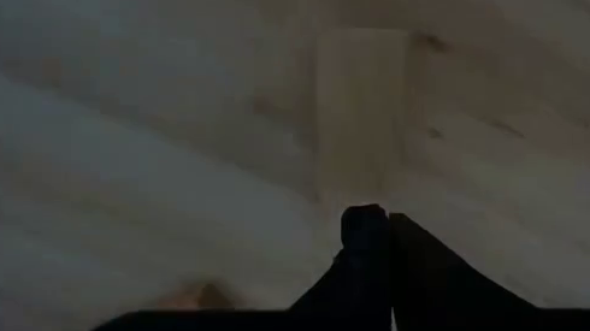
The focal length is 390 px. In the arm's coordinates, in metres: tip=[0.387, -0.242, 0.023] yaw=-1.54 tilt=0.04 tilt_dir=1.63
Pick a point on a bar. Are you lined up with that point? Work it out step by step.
Bar: at (357, 110)
Going straight down, the gripper lands at: (387, 180)
Error right in the image ≈ -0.010 m
Error up in the image ≈ 0.025 m
Image right, in the arm's axes = (cos(yaw), sin(yaw)) = (cos(-1.54), sin(-1.54)) = (0.031, -1.000)
Image up, in the arm's axes = (-sin(yaw), cos(yaw)) = (1.000, 0.031)
Move = error right · image right + error up · image up = -0.010 · (0.031, -1.000) + 0.025 · (1.000, 0.031) = (0.025, 0.011) m
New position = tip + move = (0.387, -0.242) + (0.025, 0.011) = (0.412, -0.231) m
Length of the move = √(0.025² + 0.011²) = 0.027 m
Lined up (within 0.02 m)? 0.027 ≥ 0.02, so no
